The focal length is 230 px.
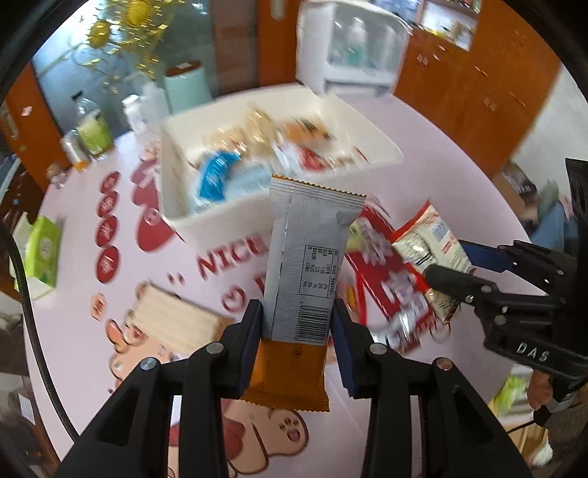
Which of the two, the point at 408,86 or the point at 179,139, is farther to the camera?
the point at 408,86

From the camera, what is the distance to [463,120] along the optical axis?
1.179 meters

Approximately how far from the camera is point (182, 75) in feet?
1.088

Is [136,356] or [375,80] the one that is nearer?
[136,356]

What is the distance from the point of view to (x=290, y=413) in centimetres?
19.6

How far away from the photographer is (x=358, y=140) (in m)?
0.342

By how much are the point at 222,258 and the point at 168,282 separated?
3.09 inches

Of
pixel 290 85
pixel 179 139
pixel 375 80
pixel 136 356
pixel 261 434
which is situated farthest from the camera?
pixel 290 85

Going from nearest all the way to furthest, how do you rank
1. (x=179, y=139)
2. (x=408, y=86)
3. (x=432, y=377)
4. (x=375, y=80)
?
(x=432, y=377), (x=179, y=139), (x=375, y=80), (x=408, y=86)

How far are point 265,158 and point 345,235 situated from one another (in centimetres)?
26.3

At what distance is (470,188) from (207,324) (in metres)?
0.574

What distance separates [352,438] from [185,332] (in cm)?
22.4

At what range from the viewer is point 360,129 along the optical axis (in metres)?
0.325

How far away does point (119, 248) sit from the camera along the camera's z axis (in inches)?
10.76

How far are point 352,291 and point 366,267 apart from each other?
0.042 metres

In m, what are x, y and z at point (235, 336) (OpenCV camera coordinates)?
(-0.024, 0.037, 0.090)

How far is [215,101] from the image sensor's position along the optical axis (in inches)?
18.93

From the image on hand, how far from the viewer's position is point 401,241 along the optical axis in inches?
5.91

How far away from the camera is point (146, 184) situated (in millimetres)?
334

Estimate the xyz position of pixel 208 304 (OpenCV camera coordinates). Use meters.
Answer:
(-0.098, 0.065, 0.248)

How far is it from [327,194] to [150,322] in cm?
24.0

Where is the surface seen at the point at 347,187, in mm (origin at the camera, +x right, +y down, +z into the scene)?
(72, -80, 282)

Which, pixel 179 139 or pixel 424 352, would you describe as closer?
pixel 424 352
